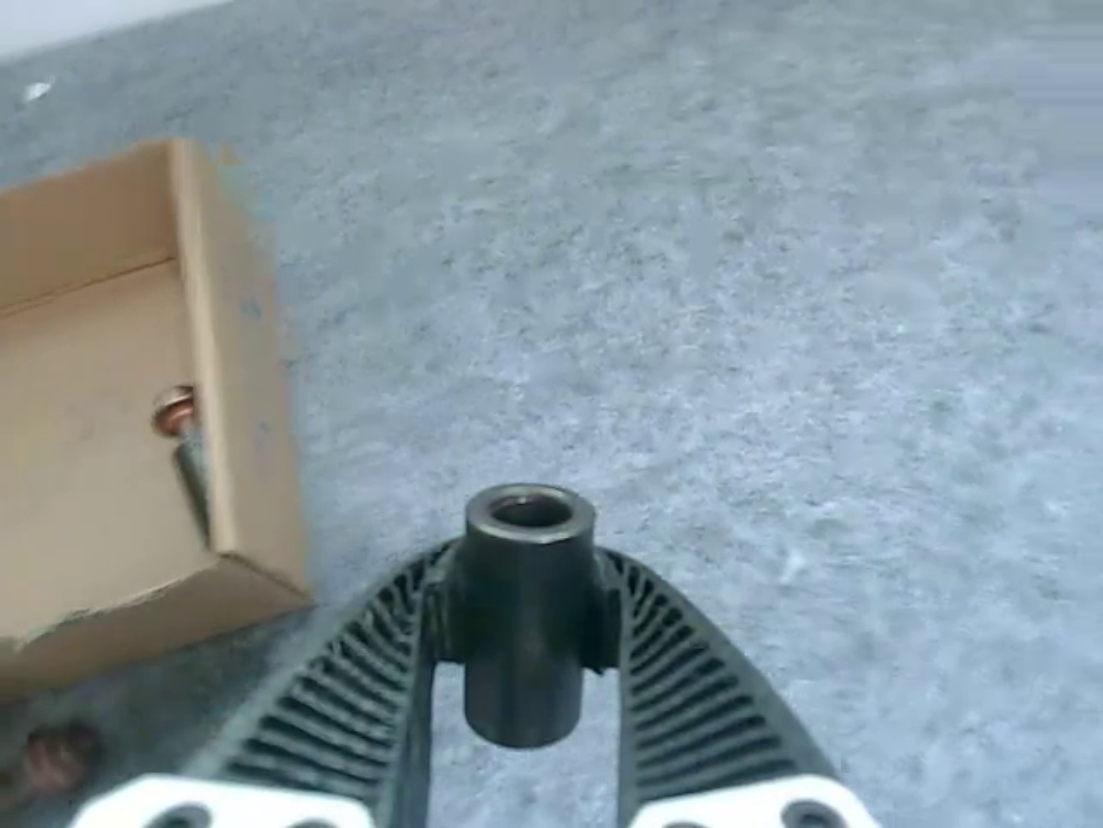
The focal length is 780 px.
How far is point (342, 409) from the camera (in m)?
0.262
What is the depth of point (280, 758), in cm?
8.0
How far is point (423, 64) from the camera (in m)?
0.337
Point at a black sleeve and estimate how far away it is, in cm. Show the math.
Location: (521, 682)
Opposite edges: (514, 485), (535, 747)
Size in pixels = sqrt((535 - 514)^2 + (747 - 485)^2) = 263 px
Physical size ≈ 3.8 cm
Distance from the camera = focal length * physical size / size in pixels = 780 * 3.8 / 263 = 11.3 cm
